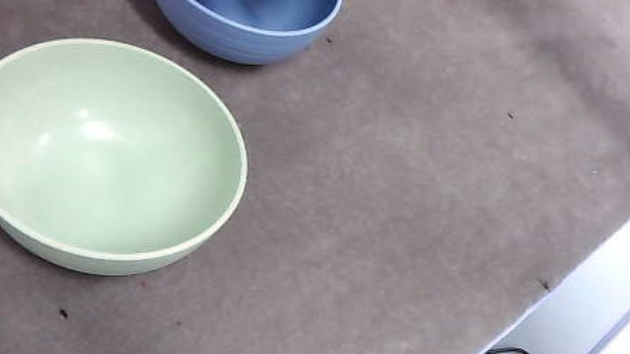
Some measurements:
**Question:** Which way should the camera pan to push the pale green bowl at pixel (100, 152) further from the centre of the view, right or left?
**Answer:** right

**Question:** If you stood in front of the camera looking at it, would the pale green bowl at pixel (100, 152) be on your left?
**Answer:** no

